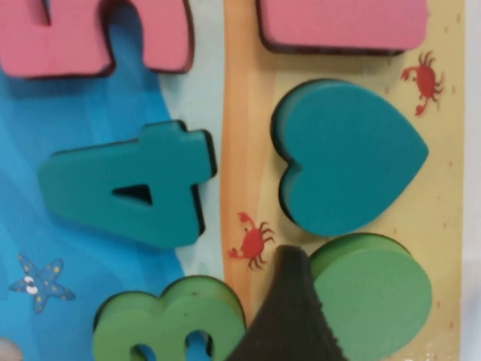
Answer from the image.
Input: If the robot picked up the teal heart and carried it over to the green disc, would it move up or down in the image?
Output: down
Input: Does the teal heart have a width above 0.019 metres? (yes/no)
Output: Yes.
